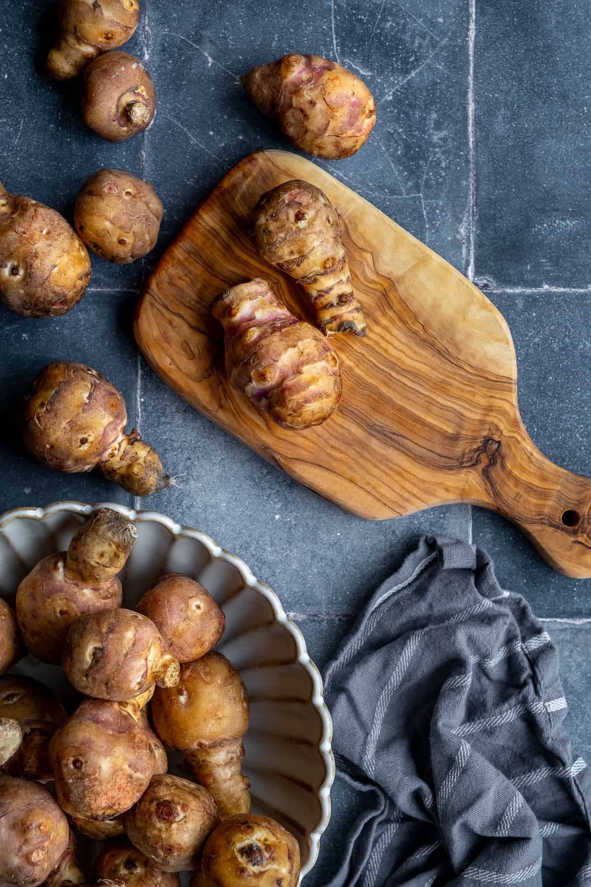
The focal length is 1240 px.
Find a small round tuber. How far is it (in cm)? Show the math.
Pixel: (209, 727)
Endpoints: (191, 664), (232, 814)
Span in pixels = sqrt((232 - 191)^2 + (814 - 664)^2) = 156 px
Physical span ≈ 6.5 cm
Depth = focal length * physical span / span in pixels = 1240 * 6.5 / 156 = 51.7 cm
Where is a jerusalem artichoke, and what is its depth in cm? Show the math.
Pixel: (309, 252)
Endpoints: (274, 188), (361, 335)
Span in pixels = sqrt((361 - 274)^2 + (335 - 188)^2) = 171 px
Physical span ≈ 7.6 cm
Depth = focal length * physical span / span in pixels = 1240 * 7.6 / 171 = 55.1 cm
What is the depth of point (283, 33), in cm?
58.8
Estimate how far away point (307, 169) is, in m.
0.57
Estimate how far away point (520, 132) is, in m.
0.61
